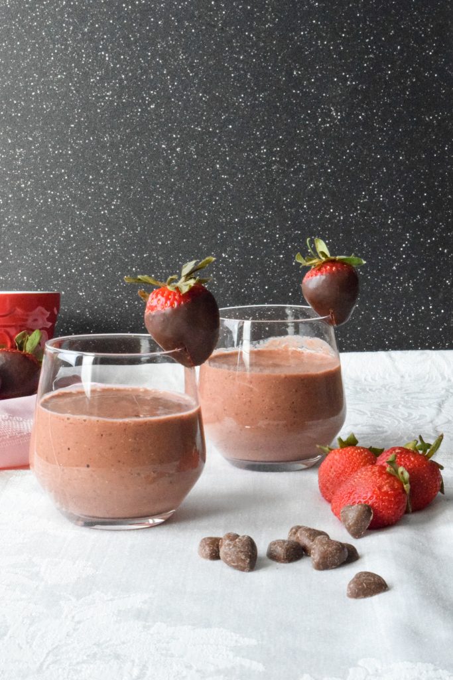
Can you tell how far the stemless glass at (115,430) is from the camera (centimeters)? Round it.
55 cm
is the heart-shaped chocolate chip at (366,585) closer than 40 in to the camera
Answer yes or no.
Yes
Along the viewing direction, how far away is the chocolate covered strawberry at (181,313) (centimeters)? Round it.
55 cm
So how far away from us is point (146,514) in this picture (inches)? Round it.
22 in
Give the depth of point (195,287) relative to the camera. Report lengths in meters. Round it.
0.56 m
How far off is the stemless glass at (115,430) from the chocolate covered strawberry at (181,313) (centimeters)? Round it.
7 cm
